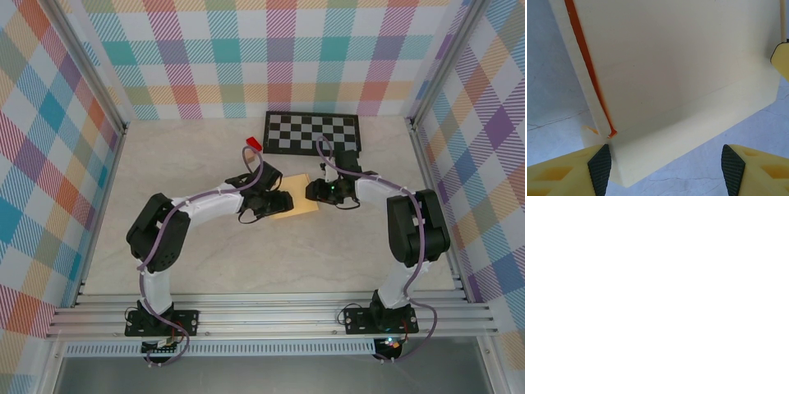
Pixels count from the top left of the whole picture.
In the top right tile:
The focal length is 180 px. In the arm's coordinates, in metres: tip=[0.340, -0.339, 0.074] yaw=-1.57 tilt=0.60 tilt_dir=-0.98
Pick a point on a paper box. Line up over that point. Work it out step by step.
Paper box: at (676, 43)
Spot straight below the gripper: (654, 144)
Gap right in the picture: about 0.012 m
Gap up in the picture: about 0.057 m
Picture right, in the arm's axes = (cos(yaw), sin(yaw)) = (cos(-1.57), sin(-1.57)) = (0.001, -1.000)
Picture up, in the arm's axes = (-sin(yaw), cos(yaw)) = (1.000, 0.001)
Move = gap right * picture right + gap up * picture up = 0.012 * (0.001, -1.000) + 0.057 * (1.000, 0.001) = (0.057, -0.012) m
Goal = tip + move = (0.340, -0.339) + (0.057, -0.012) = (0.397, -0.351) m
Length of the move = sqrt(0.057^2 + (-0.012)^2) = 0.058 m
Lined up before moving (within 0.02 m)? 0.058 >= 0.02, so no
